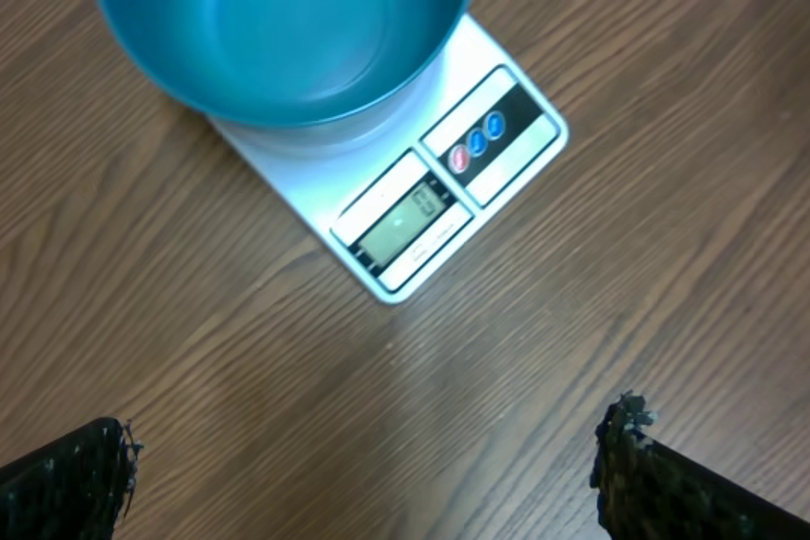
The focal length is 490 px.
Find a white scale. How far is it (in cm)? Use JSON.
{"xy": [395, 176], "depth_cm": 28.2}
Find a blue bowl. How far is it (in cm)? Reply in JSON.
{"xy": [271, 62], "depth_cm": 26.8}
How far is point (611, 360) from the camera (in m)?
0.298
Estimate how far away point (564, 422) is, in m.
0.297
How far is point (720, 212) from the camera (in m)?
0.302
